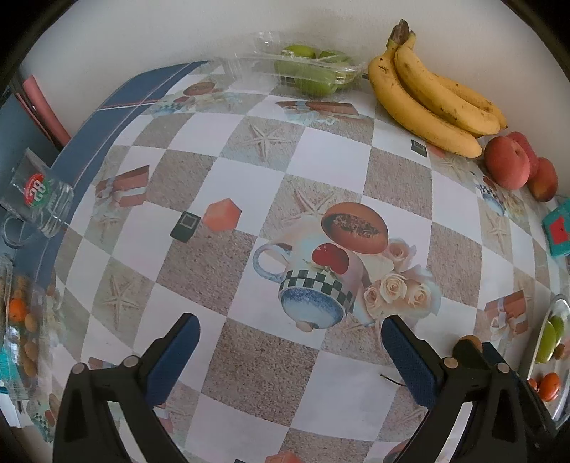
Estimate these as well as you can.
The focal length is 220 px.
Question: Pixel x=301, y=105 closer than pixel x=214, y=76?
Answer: Yes.

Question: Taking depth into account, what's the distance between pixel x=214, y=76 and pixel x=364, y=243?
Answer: Roughly 33.5 centimetres.

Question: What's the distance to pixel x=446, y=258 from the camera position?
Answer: Roughly 14.9 centimetres.

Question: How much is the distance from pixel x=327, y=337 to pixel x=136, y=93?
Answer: Roughly 49.9 centimetres.

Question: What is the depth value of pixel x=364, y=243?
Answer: Roughly 15.6 centimetres.

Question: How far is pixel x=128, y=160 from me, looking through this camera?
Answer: Roughly 18.9 centimetres.

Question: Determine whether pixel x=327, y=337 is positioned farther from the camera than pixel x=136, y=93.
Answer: No.

